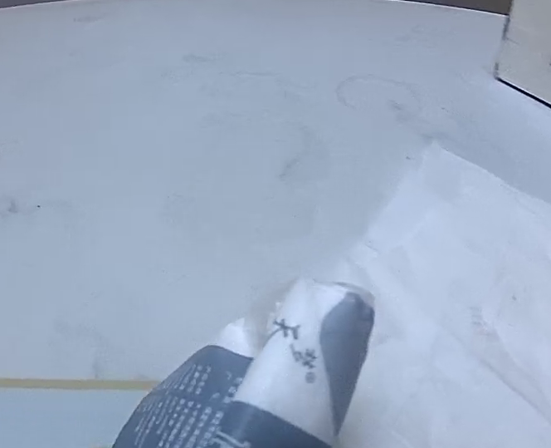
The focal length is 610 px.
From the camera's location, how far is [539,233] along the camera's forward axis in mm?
261

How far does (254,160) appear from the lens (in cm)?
29.0

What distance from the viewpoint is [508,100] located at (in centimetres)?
33.8

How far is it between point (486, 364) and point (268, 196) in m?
0.118

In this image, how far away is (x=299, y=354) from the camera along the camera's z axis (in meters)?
0.119

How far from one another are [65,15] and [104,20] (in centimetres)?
3.4

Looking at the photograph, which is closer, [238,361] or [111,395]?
[238,361]

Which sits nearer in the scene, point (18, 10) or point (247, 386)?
point (247, 386)

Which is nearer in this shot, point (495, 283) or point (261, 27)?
point (495, 283)

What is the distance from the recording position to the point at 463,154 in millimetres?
300

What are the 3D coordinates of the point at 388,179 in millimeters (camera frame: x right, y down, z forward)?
(52, -21, 283)

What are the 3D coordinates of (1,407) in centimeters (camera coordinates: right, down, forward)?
(-9.7, 6.3, 19.6)

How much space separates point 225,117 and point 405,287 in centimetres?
13.4

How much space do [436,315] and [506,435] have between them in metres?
0.053

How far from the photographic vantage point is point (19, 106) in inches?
12.73

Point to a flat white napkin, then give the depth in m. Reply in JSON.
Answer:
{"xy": [514, 342], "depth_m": 0.219}

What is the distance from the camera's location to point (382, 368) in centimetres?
20.8

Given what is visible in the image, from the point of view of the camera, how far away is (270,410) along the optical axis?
11.3 centimetres
